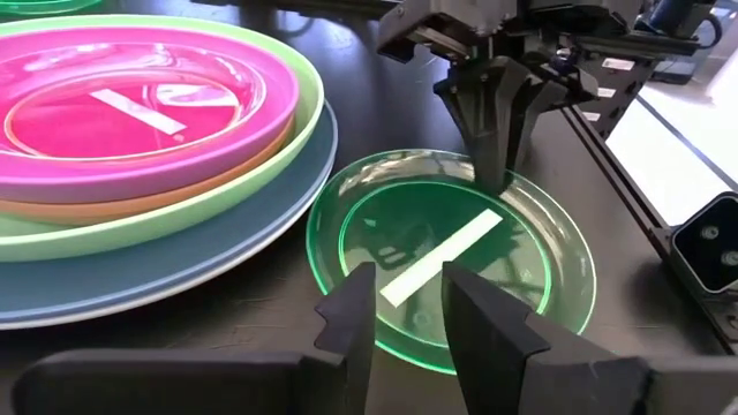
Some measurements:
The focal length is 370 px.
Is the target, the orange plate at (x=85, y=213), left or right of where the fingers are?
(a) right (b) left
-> (b)
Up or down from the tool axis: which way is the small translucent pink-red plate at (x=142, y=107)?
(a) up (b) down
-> (a)
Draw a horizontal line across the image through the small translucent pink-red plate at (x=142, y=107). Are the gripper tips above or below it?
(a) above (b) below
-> (b)
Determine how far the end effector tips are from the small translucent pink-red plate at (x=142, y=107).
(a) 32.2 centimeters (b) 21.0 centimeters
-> (b)
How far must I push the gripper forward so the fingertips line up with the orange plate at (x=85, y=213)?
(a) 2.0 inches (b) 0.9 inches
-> (a)
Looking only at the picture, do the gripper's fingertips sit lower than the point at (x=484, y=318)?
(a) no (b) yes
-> (a)
